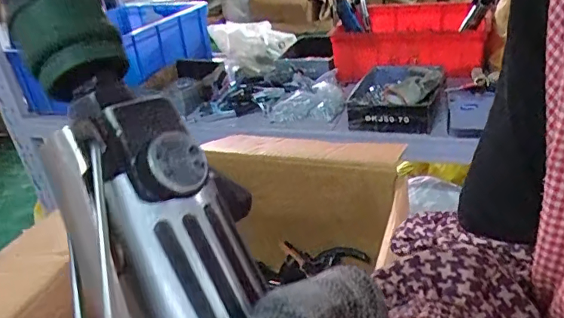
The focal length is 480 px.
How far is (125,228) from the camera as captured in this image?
0.405 ft

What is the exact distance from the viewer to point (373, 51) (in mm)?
1386

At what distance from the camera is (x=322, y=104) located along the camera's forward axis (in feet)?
3.972

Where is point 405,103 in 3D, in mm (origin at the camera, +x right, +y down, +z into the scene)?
(277, -124, 1075)

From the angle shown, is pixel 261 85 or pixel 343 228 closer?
pixel 343 228

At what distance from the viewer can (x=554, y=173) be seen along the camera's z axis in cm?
22.8

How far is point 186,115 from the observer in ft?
4.280

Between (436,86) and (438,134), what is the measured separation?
5.66 inches

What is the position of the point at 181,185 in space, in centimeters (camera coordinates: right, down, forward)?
(-2.6, 0.7, 12.4)

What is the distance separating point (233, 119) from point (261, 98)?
0.104 m

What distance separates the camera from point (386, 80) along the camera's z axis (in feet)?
4.107

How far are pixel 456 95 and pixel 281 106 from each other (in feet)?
1.449

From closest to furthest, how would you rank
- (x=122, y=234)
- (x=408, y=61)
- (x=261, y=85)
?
(x=122, y=234) < (x=408, y=61) < (x=261, y=85)

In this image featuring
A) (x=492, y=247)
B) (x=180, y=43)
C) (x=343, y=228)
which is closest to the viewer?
(x=492, y=247)

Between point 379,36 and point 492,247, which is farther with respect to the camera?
point 379,36

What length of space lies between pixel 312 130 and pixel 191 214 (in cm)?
100.5

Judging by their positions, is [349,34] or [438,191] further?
[349,34]

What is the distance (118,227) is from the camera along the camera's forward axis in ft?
0.405

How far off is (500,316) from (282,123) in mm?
974

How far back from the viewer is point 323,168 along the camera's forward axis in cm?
70.5

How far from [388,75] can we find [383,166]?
0.633 meters

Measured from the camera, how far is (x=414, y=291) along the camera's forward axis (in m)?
0.253

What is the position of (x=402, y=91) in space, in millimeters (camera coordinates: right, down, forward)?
(275, -154, 1096)
